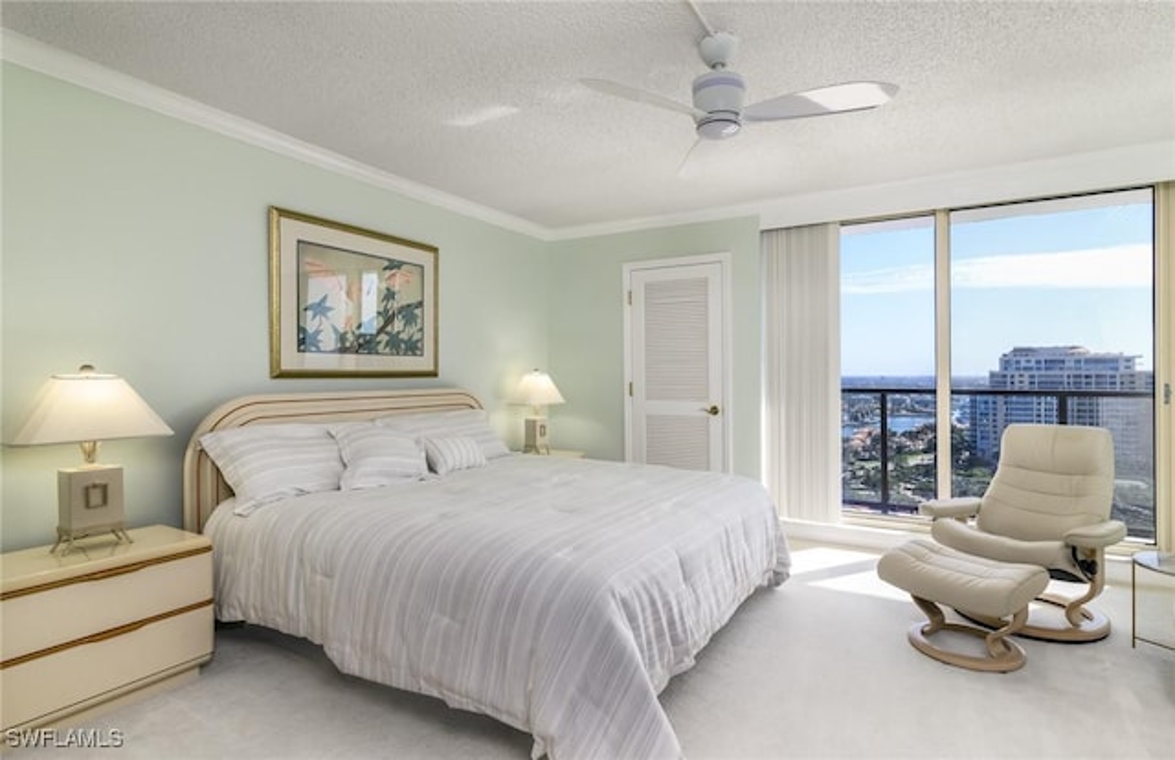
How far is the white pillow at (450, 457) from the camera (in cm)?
368.0
